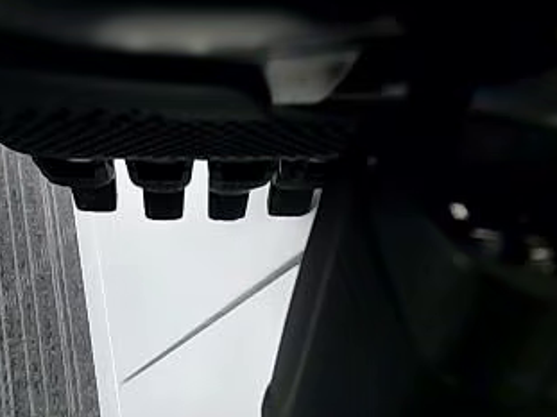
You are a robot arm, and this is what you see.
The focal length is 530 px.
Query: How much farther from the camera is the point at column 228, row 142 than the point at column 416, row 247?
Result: Looks like 2.1 cm.
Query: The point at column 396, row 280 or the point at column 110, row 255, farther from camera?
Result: That's the point at column 110, row 255.
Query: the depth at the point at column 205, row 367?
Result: Maybe 30.1 cm.
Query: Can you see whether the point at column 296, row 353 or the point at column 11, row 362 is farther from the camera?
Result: I'd go with the point at column 11, row 362.
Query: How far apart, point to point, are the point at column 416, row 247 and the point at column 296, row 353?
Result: approx 2.0 cm
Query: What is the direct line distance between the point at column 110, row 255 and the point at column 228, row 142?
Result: Just about 44.5 cm.
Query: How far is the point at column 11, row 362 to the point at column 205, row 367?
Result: Estimated: 32.0 cm.
